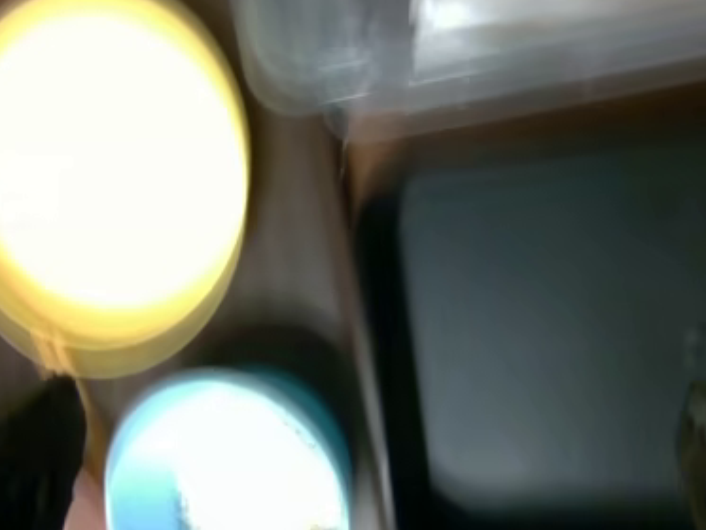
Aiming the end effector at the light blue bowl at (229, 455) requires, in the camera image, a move down.
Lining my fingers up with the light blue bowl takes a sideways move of 7.5 cm to the left.
